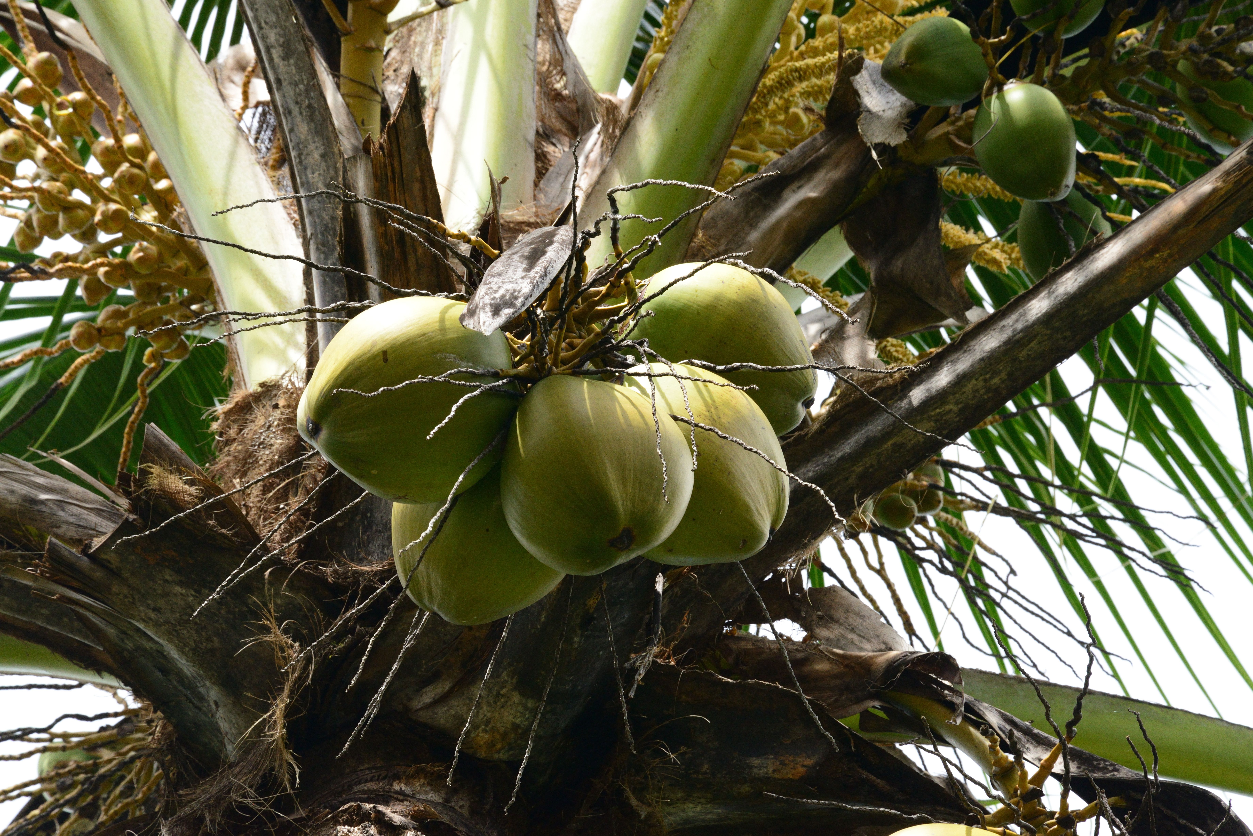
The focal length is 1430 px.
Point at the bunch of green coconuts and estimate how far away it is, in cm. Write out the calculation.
Position in the image: (564, 437)
Edge pixels: (335, 464), (805, 411)
Size in pixels = √((805 − 335)² + (464 − 411)²) = 473 px
Real size ≈ 53.6 cm
Depth = focal length × real size ÷ size in pixels = 1430 × 53.6 ÷ 473 = 162.0 cm
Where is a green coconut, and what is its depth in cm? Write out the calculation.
Position in the image: (411, 408)
Edge pixels: (343, 470), (469, 330)
Size in pixels = √((469 − 343)² + (470 − 330)²) = 188 px
Real size ≈ 21.1 cm
Depth = focal length × real size ÷ size in pixels = 1430 × 21.1 ÷ 188 = 160.5 cm
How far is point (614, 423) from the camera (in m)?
1.557
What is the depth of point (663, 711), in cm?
215.1
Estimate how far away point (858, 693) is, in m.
2.188
